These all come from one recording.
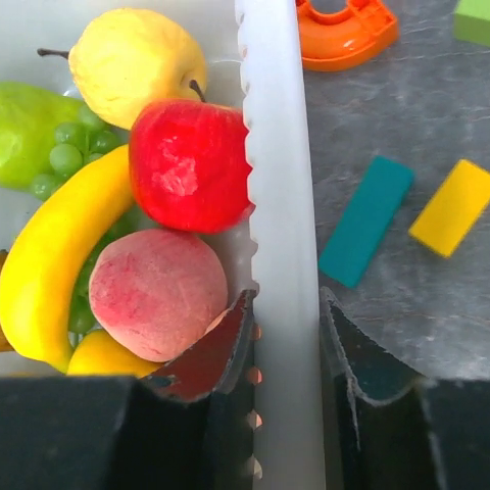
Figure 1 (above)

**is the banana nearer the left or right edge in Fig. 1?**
left

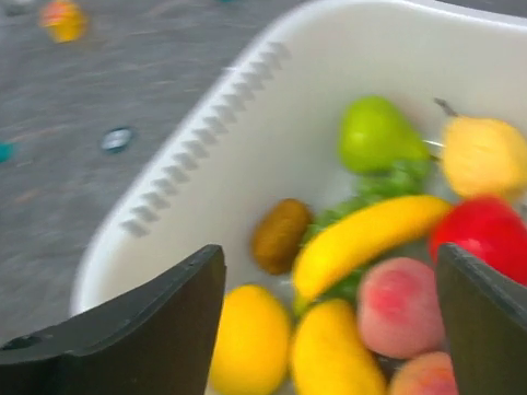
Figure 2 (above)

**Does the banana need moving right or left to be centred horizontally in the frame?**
left

